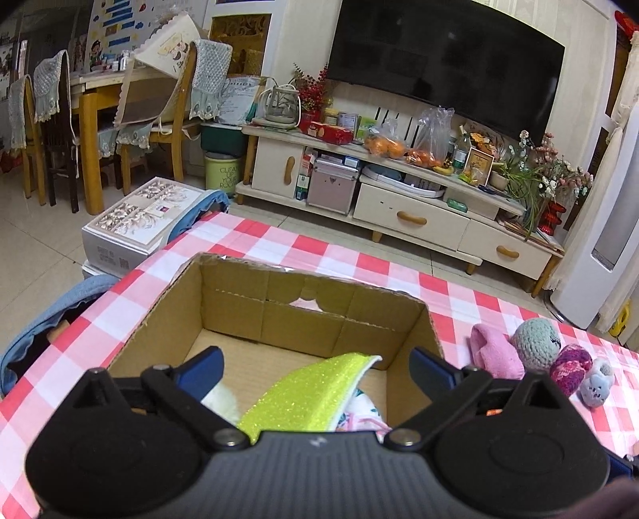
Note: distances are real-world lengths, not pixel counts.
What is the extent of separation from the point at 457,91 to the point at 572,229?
0.924 metres

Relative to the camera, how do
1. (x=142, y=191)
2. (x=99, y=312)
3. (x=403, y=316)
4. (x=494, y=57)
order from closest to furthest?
1. (x=403, y=316)
2. (x=99, y=312)
3. (x=142, y=191)
4. (x=494, y=57)

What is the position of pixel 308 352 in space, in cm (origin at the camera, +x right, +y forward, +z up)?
(-1.0, 29.9, -7.3)

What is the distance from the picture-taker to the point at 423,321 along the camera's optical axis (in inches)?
9.47

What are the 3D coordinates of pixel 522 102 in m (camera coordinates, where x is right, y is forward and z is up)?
(1.022, 1.021, 0.889)

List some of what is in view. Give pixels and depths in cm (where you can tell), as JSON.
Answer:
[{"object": "open cardboard box", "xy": [423, 319], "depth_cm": 24.1}, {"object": "lime green cloth", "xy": [316, 395], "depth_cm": 18.3}, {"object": "white printed box", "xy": [144, 220], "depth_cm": 46.0}, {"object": "grey-blue ball", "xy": [535, 345], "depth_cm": 31.9}, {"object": "small blue-grey toy", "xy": [597, 385]}]

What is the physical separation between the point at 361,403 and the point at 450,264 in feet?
4.439

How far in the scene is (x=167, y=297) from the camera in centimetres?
20.0

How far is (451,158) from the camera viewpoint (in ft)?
4.288

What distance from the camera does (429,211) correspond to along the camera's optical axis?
125.5 cm

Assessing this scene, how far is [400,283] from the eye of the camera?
443 millimetres

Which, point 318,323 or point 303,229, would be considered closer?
point 318,323

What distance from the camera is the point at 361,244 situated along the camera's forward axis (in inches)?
54.49

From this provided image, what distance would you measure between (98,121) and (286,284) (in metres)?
1.637

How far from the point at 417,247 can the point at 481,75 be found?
0.981 metres

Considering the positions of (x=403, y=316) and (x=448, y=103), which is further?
(x=448, y=103)

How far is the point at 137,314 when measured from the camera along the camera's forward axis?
29.8 cm

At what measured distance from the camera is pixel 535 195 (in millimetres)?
1151
